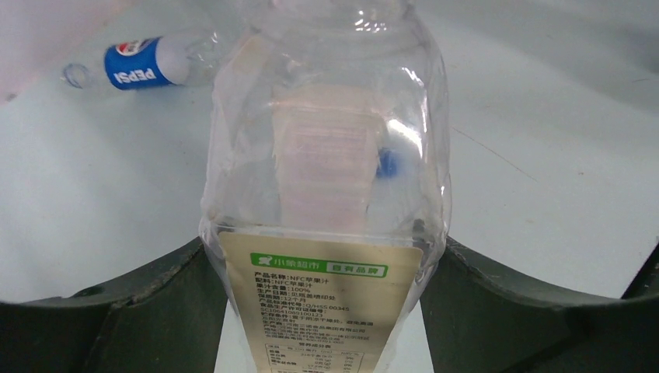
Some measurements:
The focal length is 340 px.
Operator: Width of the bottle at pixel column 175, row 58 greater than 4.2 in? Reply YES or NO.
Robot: NO
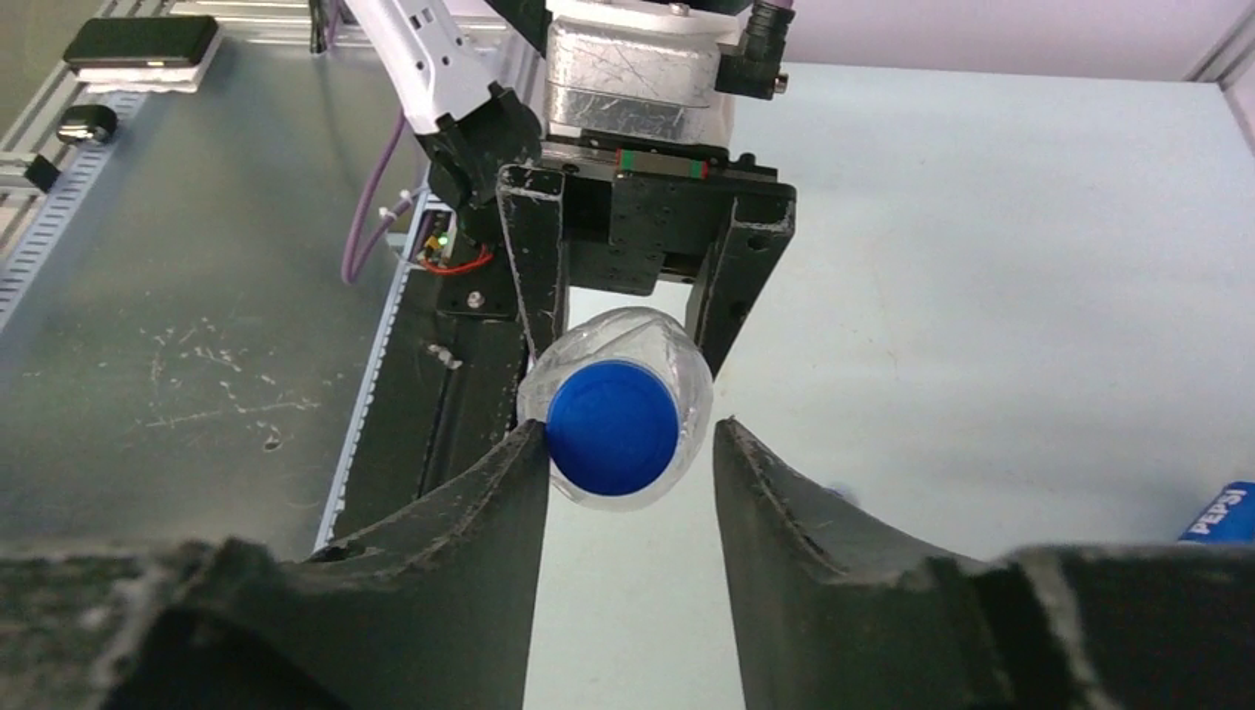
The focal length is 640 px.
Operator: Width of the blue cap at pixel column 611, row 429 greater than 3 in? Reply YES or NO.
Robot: NO
